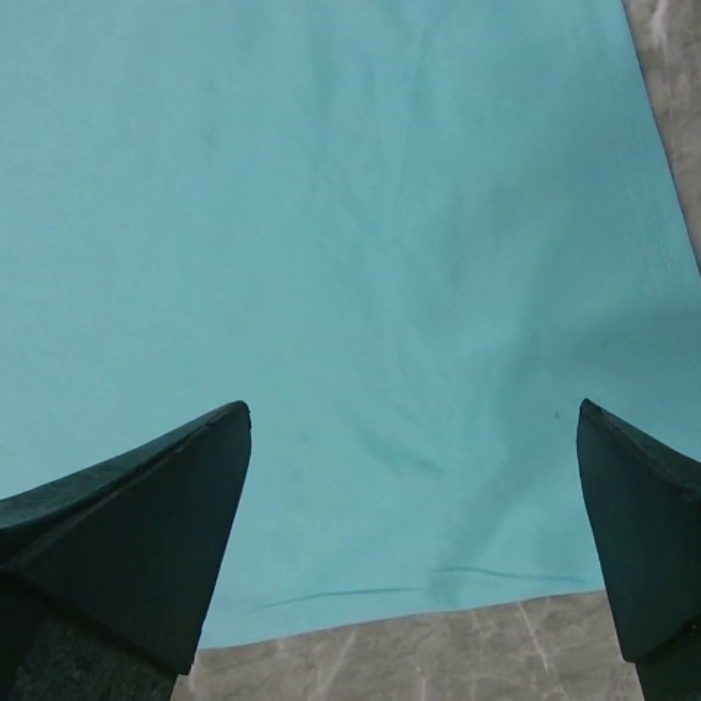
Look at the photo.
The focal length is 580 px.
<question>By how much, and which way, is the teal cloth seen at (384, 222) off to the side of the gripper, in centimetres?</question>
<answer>left: 1.6 cm</answer>
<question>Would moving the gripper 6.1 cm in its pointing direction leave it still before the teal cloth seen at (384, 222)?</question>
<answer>yes</answer>
